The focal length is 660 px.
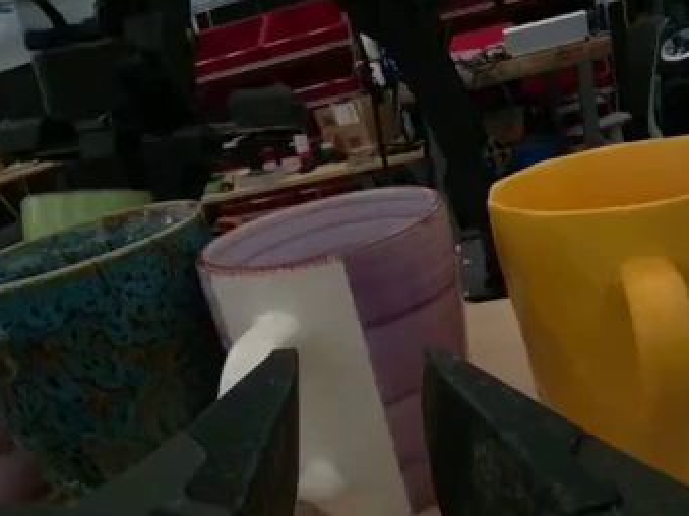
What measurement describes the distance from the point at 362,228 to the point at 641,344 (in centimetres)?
11.5

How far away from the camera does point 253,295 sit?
196 millimetres

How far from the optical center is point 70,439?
227 mm

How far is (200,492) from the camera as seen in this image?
0.060m

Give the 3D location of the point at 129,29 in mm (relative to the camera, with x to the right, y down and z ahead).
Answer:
(-110, -117, 332)

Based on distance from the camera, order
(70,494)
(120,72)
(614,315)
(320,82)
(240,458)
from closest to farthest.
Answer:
(240,458), (614,315), (70,494), (120,72), (320,82)

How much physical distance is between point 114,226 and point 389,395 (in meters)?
0.159

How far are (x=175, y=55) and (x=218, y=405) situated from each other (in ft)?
0.998

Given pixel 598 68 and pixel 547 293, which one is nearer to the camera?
pixel 547 293

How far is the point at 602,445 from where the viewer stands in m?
0.073

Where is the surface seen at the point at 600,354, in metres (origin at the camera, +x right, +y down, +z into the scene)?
(0.077, 0.029, 0.202)

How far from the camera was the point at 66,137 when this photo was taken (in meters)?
0.376

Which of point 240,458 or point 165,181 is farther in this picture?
point 165,181

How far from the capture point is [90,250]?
290mm

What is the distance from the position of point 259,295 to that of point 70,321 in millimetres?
67

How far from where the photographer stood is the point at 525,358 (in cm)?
32.1

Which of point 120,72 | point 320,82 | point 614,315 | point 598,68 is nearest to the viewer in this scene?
point 614,315

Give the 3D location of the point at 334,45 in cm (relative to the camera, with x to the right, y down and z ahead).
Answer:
(-6.3, -119.3, 372.2)

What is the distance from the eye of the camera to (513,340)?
0.343 metres

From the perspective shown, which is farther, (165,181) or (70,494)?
(165,181)

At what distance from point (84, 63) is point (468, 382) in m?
0.317

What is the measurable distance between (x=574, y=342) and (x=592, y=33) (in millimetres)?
2962

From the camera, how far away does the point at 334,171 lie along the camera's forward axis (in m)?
3.160
